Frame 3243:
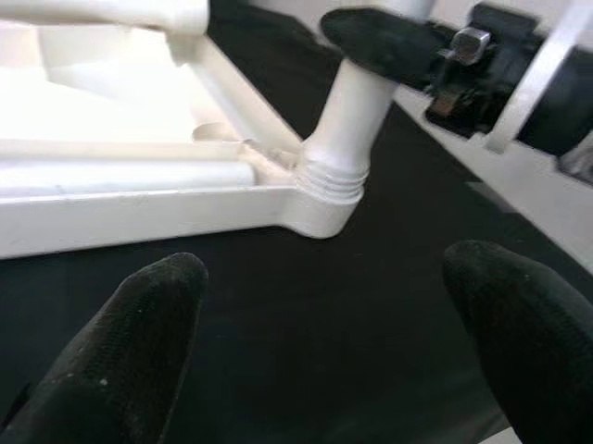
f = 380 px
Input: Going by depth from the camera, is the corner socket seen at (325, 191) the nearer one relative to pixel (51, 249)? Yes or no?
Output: No.
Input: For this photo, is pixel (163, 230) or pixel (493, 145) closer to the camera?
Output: Pixel (493, 145).
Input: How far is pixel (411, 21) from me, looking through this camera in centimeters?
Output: 18.0 centimeters.
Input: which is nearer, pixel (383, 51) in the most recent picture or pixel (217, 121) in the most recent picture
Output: Pixel (383, 51) in the most recent picture.
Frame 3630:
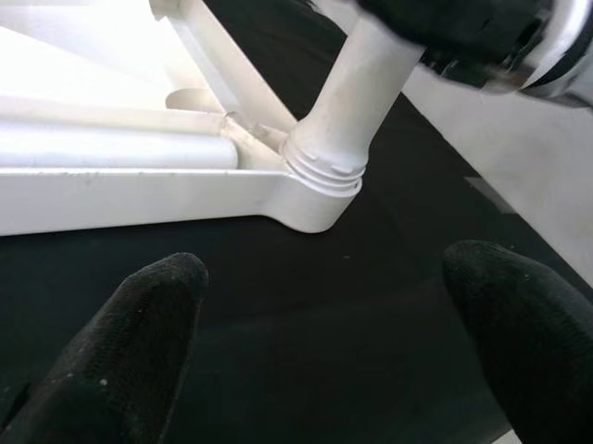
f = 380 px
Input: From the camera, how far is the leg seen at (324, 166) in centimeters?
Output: 20.6 centimeters.
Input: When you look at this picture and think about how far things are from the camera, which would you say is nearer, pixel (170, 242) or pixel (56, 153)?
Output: Pixel (56, 153).
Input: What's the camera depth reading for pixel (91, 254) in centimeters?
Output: 16.7 centimeters.
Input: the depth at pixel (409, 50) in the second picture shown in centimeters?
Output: 16.9 centimeters.
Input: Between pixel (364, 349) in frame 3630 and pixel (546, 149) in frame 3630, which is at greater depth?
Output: Pixel (546, 149) in frame 3630.
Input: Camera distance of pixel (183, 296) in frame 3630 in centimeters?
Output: 8.1 centimeters.
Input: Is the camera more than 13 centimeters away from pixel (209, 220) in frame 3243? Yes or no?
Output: Yes.
